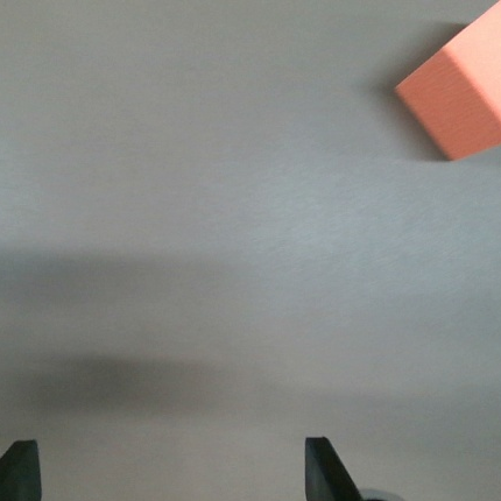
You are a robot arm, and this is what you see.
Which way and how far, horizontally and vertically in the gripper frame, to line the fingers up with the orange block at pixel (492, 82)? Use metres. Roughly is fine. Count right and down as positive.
[0.16, -0.15]
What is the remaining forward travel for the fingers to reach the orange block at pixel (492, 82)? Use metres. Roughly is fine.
0.08
